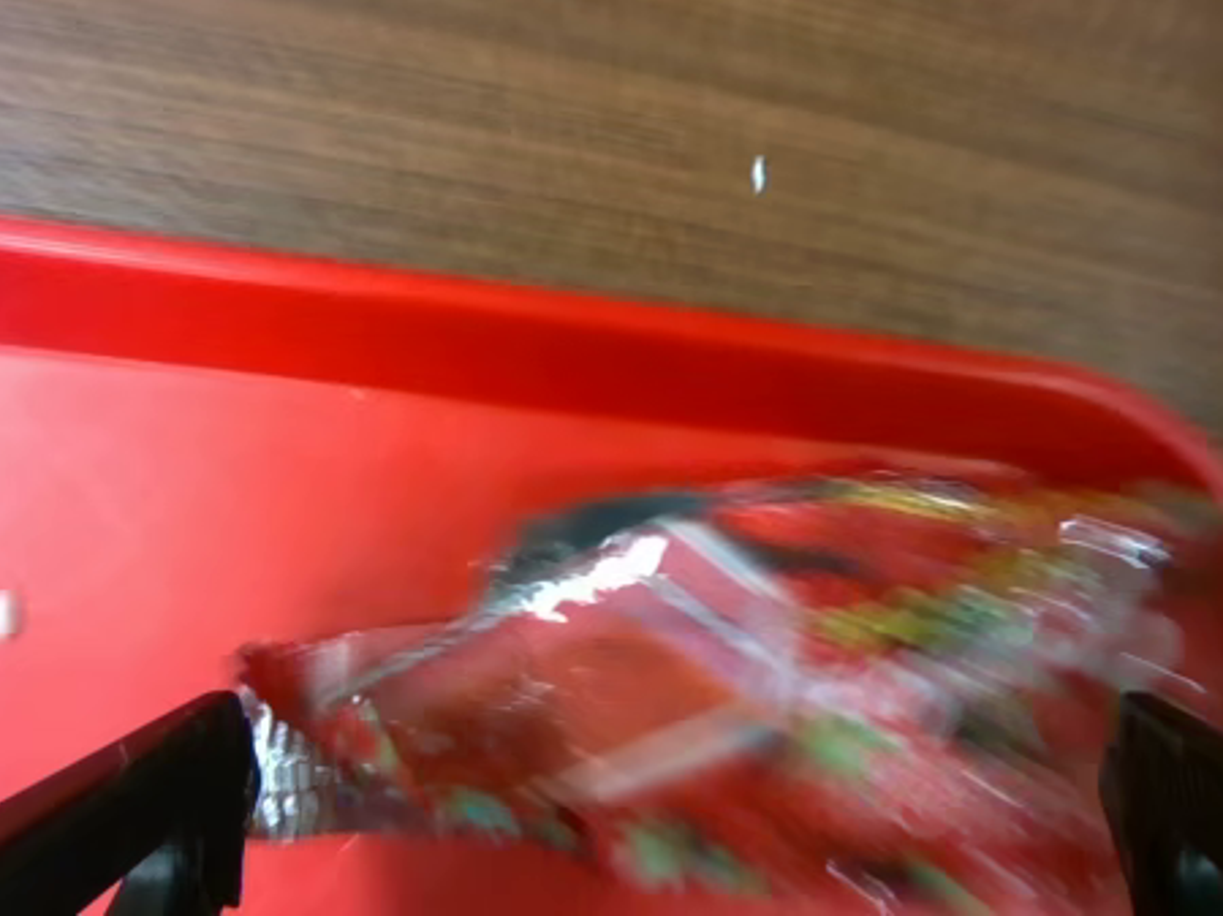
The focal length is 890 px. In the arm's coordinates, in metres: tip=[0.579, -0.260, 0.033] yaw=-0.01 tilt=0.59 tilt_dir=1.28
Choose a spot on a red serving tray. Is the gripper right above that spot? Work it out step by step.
Red serving tray: at (224, 444)
Where the gripper would land: (645, 695)
Error right in the image ≈ -0.057 m
Error up in the image ≈ 0.032 m
Image right, in the arm's axes = (cos(yaw), sin(yaw)) = (cos(-0.01), sin(-0.01)) = (1.000, -0.010)
Image up, in the arm's axes = (-sin(yaw), cos(yaw)) = (0.010, 1.000)
Move = error right × image right + error up × image up = -0.057 × (1.000, -0.010) + 0.032 × (0.010, 1.000) = (-0.057, 0.033) m
New position = tip + move = (0.579, -0.260) + (-0.057, 0.033) = (0.522, -0.227) m
Length of the move = √((-0.057)² + 0.033²) = 0.066 m
Lined up (within 0.02 m)? 0.066 ≥ 0.02, so no
